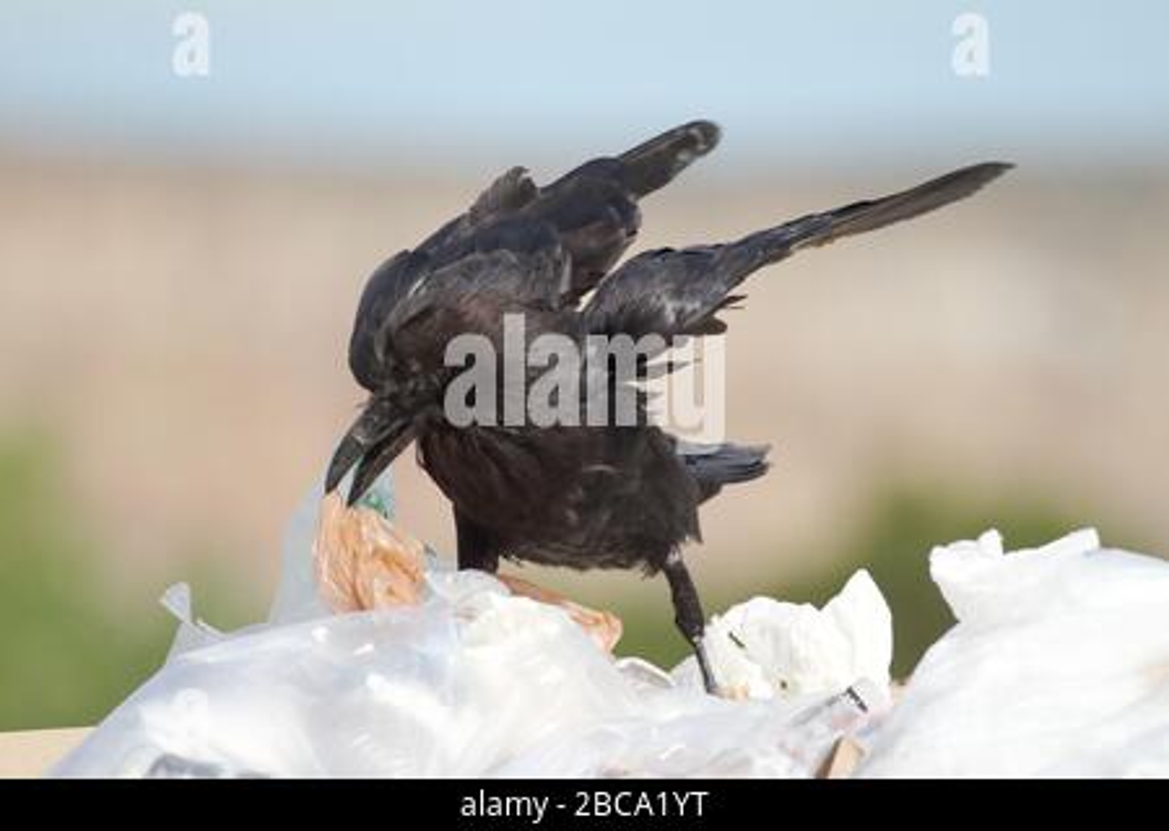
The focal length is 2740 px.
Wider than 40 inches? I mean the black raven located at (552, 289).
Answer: no
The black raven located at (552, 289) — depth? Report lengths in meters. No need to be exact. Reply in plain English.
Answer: The estimated depth of the black raven located at (552, 289) from the camera is 2.13 meters.
